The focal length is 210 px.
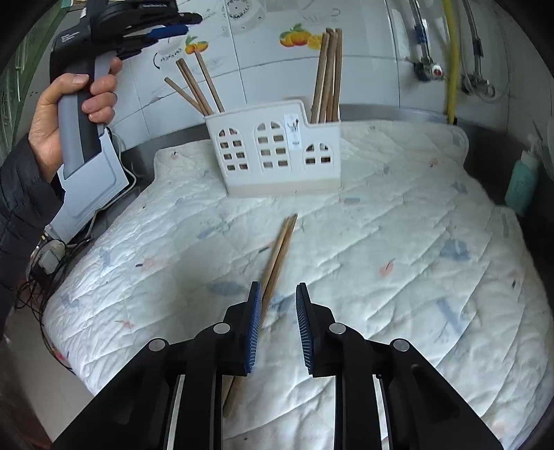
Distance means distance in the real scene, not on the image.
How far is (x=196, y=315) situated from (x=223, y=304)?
0.030 m

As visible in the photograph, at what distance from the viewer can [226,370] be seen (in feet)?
0.200

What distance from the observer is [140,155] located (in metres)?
0.552

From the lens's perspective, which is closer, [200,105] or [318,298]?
[318,298]

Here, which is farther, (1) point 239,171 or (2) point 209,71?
(2) point 209,71

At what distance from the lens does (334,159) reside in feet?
0.930

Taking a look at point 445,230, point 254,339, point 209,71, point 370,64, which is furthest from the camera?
point 209,71

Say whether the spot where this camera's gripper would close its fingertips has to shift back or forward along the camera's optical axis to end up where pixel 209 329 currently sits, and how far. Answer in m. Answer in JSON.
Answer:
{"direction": "back", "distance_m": 0.054}

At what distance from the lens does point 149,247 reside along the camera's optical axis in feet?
0.929

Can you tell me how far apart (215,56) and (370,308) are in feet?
1.771

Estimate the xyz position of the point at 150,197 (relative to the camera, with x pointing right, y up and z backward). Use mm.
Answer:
(-295, 90, -433)

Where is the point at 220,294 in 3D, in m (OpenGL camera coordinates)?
(-0.056, -0.058, -0.203)

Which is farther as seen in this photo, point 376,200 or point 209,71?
point 209,71

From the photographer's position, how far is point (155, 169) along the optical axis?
20.88 inches

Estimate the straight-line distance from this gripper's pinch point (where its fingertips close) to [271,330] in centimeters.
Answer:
5.6

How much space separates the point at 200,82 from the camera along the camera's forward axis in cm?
38.7

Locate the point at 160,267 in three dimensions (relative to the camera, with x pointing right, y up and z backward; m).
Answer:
(-0.149, -0.041, -0.246)

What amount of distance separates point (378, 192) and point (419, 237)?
10.9 centimetres

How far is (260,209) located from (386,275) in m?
0.193

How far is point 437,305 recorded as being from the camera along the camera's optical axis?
0.470 ft

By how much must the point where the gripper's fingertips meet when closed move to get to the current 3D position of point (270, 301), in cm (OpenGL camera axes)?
(-0.6, -2.3, -5.8)

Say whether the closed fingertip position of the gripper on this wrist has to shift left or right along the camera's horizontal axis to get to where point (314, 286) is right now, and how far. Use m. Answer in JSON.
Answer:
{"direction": "right", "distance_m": 0.034}

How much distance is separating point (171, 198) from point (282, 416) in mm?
417

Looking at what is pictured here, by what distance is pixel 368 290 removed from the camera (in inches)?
6.96

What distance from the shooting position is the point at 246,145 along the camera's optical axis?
0.934 feet

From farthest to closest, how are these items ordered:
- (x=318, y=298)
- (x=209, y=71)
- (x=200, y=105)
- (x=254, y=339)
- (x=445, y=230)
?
(x=209, y=71), (x=200, y=105), (x=445, y=230), (x=318, y=298), (x=254, y=339)

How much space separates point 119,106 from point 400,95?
78.0 cm
